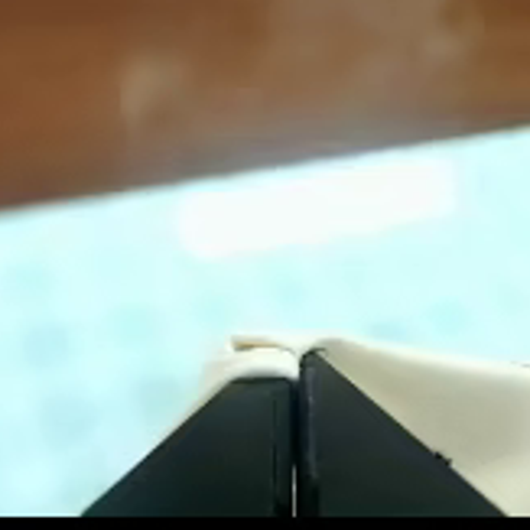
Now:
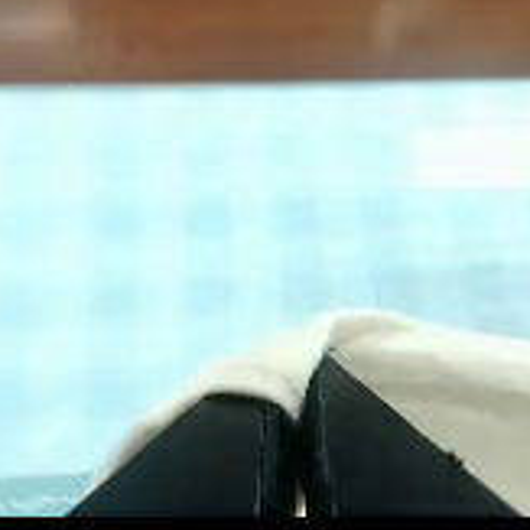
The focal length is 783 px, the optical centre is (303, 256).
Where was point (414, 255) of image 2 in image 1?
[151, 359]
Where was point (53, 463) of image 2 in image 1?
out of view
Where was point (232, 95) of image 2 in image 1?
out of view
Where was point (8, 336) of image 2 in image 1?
out of view
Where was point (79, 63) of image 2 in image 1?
out of view
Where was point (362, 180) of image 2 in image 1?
[85, 293]
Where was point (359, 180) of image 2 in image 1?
[81, 294]
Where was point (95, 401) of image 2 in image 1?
out of view
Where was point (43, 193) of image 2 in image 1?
out of view
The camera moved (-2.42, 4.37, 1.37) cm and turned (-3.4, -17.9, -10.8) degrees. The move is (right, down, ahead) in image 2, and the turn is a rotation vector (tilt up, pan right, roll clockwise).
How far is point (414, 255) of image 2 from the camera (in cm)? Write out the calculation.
Match in image 1: (151, 359)
Lens distortion: small
Corrected for the turn = (151, 359) rotated by (3.4, 17.9, 10.8) degrees = (385, 304)
Shift in y = 304 − 255 = 49 px
Pixels from centre = 304 − 256 = 48 px
Depth = (focal length × move down − pixels from centre × move ahead) ÷ shift = (783 × 4.37 − 48 × 1.37) ÷ 49 = (3421.71 − 65.76) ÷ 49 = 3355.95 ÷ 49 = 68.5 cm
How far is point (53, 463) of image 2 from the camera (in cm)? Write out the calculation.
Match in image 1: out of view, so can't triangulate
Depth ≈ 54.8 cm
